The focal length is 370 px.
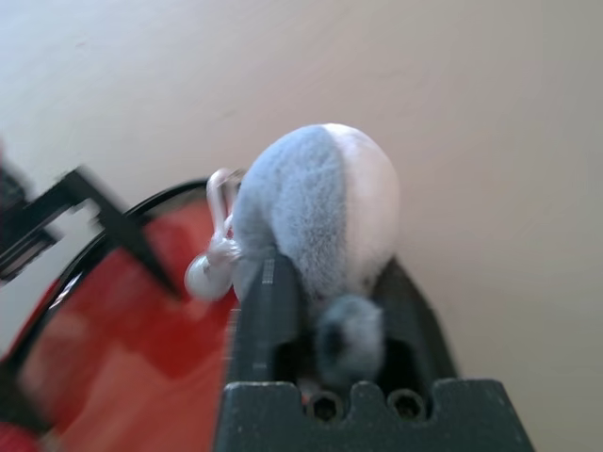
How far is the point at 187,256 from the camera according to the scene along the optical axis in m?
0.202

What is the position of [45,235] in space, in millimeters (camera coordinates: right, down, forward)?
(-119, 5, 175)

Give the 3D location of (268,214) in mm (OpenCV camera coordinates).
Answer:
(-8, -4, 114)

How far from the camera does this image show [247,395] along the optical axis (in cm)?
6.1

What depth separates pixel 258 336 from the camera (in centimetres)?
8.2

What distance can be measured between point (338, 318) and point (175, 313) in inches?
4.78

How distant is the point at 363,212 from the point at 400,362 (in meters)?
0.037

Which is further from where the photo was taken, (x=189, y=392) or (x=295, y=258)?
(x=189, y=392)

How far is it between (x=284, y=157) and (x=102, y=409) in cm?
14.8

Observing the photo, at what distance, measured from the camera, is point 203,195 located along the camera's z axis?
221mm

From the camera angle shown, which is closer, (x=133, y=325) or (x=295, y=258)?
(x=295, y=258)

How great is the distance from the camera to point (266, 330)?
83mm

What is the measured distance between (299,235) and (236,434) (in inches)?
2.12

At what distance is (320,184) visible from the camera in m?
0.099

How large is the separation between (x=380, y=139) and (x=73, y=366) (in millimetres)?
210

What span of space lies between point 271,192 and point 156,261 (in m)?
0.098

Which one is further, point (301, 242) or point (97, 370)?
point (97, 370)

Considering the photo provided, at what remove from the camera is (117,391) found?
0.566ft

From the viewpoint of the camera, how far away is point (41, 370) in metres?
0.181

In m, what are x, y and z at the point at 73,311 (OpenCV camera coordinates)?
(-0.115, 0.044, 0.190)

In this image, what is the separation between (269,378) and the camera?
75mm
